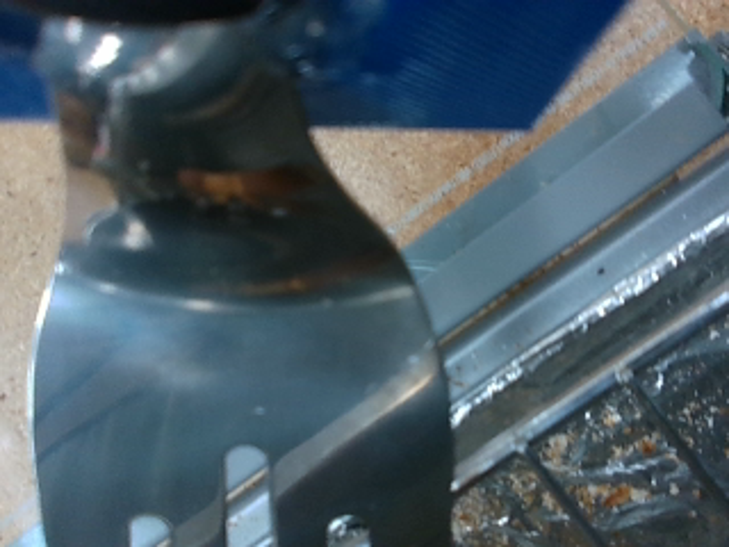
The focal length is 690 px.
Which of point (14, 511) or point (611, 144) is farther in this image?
point (14, 511)

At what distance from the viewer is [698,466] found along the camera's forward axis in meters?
0.165

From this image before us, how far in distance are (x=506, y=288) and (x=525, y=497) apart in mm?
52

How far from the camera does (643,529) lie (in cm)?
16.8

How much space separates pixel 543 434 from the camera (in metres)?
0.163

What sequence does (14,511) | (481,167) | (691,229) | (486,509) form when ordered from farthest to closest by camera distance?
(14,511) > (481,167) > (486,509) > (691,229)

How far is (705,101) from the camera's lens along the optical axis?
15.2 centimetres

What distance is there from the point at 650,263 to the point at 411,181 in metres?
0.101

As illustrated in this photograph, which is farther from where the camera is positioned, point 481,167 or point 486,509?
point 481,167

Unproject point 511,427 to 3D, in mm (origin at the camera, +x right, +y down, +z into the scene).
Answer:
(31, 35, 157)

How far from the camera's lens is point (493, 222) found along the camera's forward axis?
6.36 inches

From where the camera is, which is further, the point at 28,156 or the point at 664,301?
the point at 28,156

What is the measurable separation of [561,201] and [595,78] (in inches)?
3.19

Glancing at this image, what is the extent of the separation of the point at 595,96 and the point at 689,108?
70 mm

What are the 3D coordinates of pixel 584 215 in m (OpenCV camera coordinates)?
(0.047, -0.012, 0.156)

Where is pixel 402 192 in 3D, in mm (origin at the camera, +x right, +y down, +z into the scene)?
(9, -26, 230)

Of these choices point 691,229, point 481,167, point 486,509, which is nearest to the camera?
point 691,229

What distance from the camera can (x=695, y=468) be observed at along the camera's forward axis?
0.542 ft

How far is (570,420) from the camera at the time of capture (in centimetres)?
16.3

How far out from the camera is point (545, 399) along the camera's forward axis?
0.504 feet

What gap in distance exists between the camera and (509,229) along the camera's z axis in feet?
0.525

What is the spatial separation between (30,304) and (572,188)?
0.190m
